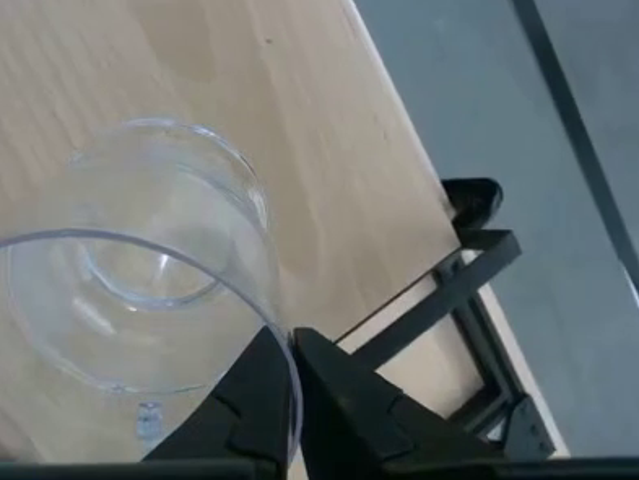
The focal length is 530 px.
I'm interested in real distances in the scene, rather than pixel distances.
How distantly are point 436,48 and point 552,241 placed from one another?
650 mm

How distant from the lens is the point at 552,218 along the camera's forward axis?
1.633 meters

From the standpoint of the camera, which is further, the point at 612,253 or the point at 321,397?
the point at 612,253

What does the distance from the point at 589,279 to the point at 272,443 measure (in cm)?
182.9

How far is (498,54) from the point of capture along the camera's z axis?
1.547 meters

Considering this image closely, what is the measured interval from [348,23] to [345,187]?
68 mm

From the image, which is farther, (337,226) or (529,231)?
(529,231)

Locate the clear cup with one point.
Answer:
[93, 334]

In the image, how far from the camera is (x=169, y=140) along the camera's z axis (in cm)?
19.7

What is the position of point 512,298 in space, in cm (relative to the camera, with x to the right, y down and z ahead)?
(53.6, 16.7, 156.3)

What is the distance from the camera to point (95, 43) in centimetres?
18.3

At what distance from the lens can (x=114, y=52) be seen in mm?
186

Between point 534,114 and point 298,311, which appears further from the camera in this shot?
point 534,114

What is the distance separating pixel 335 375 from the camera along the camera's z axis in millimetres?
84

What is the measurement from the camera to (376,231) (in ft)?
0.782

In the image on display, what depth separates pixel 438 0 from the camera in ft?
4.766

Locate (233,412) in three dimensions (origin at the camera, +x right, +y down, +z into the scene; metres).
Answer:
(-0.011, 0.023, 0.068)

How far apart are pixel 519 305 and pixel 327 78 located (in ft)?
4.863
